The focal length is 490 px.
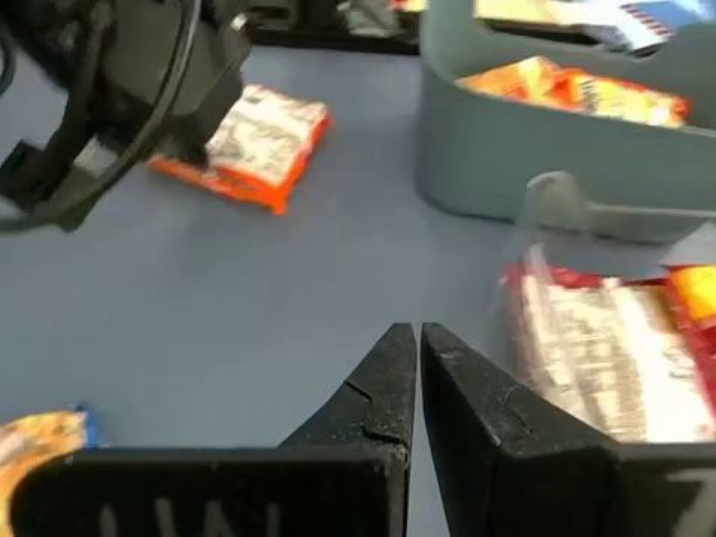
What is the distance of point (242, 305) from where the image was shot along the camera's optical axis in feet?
1.040

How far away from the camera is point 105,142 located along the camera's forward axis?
0.844 ft

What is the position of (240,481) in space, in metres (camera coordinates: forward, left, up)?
(0.035, 0.008, -0.015)

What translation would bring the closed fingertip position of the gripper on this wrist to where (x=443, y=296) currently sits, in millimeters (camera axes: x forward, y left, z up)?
(230, -44, -1)

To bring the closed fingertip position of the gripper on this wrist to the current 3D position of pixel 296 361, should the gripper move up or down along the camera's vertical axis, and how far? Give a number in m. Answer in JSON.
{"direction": "down", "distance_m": 0.038}

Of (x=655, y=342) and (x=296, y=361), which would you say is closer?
(x=655, y=342)

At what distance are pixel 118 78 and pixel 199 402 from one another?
170 millimetres

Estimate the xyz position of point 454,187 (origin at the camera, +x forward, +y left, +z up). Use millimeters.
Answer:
(360, -72, 61)

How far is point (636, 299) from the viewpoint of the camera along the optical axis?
0.922ft

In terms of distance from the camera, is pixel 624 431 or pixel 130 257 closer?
pixel 624 431

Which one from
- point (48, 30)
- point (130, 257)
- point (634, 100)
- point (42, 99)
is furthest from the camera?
point (42, 99)

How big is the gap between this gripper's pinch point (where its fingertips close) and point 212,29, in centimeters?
19.5

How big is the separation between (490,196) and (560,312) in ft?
0.376

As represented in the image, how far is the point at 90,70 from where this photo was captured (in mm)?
219

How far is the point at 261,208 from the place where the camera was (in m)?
0.371

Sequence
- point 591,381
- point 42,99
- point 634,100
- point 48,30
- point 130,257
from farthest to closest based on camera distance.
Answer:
point 42,99 → point 634,100 → point 130,257 → point 591,381 → point 48,30

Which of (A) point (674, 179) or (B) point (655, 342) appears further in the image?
(A) point (674, 179)

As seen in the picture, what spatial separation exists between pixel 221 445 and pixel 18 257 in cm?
18.8

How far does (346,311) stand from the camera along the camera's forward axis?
323mm

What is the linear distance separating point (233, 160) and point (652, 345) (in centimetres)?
29.4

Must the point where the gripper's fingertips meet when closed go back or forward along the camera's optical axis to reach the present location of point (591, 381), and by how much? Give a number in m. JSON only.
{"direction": "forward", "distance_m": 0.138}

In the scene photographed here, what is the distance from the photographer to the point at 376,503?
35 mm

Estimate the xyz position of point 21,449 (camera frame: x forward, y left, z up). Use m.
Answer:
(0.222, 0.149, -0.081)

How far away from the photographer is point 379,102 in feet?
1.563

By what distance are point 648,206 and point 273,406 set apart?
29.3cm

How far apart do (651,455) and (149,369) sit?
0.954ft

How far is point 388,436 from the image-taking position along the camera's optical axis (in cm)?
6.0
